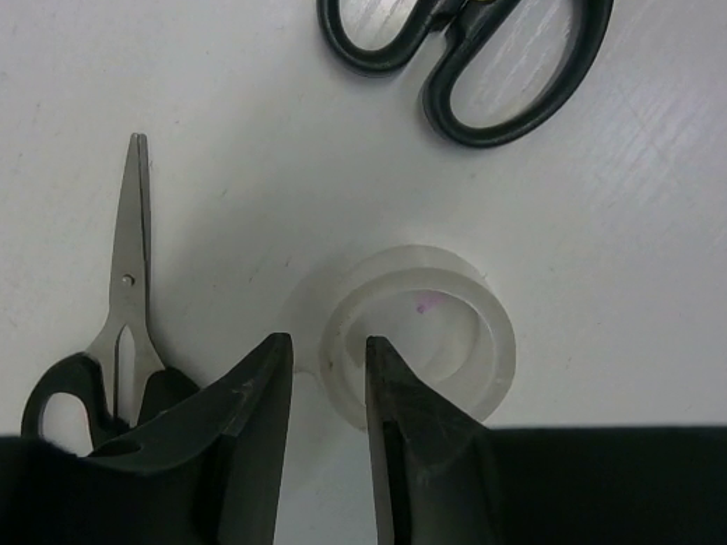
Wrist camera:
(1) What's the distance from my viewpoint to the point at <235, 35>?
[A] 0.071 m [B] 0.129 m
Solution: [B]
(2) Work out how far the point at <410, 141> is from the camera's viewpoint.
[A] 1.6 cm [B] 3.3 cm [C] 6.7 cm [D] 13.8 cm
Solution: [D]
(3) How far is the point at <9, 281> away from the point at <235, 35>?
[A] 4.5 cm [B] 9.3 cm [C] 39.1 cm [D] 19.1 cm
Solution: [B]
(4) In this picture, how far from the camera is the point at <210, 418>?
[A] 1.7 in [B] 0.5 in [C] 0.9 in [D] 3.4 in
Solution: [D]
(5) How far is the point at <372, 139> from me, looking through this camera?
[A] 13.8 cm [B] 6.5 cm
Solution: [A]
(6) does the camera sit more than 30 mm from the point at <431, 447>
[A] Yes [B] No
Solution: [A]
